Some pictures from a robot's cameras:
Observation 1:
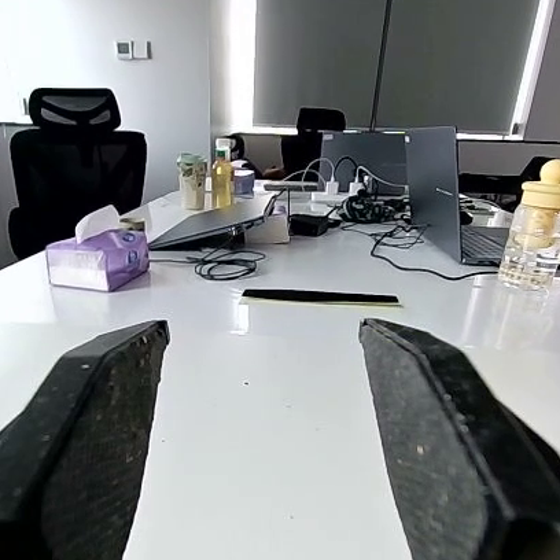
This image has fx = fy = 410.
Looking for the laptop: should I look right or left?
right
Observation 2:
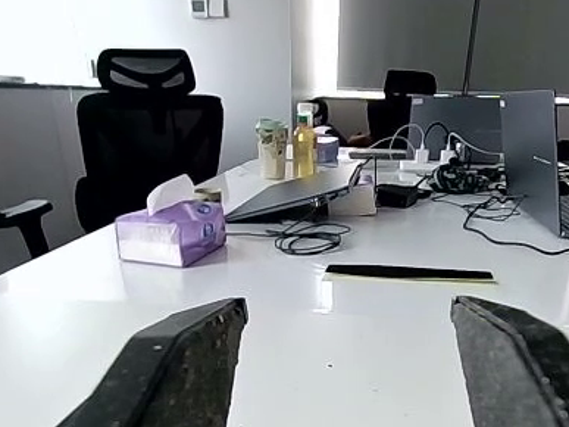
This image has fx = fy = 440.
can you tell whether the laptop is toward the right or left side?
right
